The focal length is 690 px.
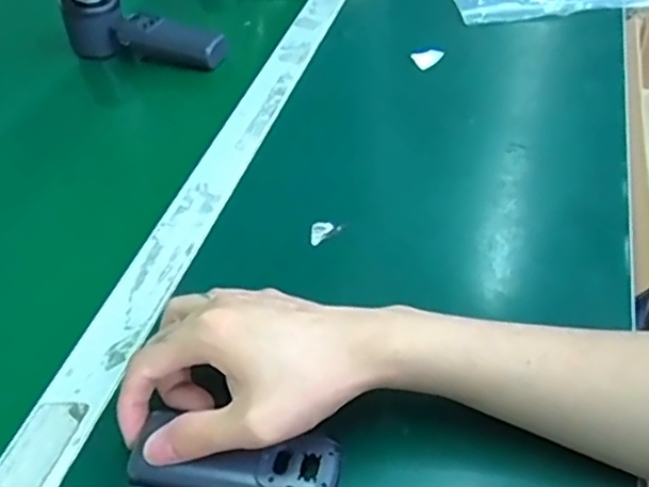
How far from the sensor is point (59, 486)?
384 mm

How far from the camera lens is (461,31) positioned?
27.49 inches

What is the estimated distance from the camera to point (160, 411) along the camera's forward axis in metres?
0.387

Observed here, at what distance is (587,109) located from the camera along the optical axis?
0.604 meters

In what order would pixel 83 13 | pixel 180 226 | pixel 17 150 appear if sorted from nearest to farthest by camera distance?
pixel 180 226, pixel 83 13, pixel 17 150

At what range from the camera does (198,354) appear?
0.354 metres

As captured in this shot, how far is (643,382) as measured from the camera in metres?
0.324

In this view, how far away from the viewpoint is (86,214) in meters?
0.986

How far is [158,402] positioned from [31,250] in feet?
2.156

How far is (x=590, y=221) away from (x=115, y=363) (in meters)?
0.338

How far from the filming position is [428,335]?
0.347m

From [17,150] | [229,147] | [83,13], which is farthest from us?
[17,150]

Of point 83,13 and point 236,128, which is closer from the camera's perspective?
point 236,128

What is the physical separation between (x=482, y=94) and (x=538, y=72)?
6.9 cm

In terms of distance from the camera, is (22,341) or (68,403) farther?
(22,341)

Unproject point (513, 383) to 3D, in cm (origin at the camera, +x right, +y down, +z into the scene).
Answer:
(9.6, 7.1, 34.4)

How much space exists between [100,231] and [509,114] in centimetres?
62.4

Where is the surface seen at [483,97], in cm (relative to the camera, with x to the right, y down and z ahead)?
(14.4, -13.2, 61.7)

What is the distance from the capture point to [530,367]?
34.0 cm

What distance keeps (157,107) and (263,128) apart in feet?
1.287

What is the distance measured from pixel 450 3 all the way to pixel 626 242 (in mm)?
379

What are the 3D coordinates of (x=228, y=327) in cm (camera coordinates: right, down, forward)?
(-4.7, 4.2, 35.2)

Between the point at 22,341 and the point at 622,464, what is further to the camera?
the point at 22,341
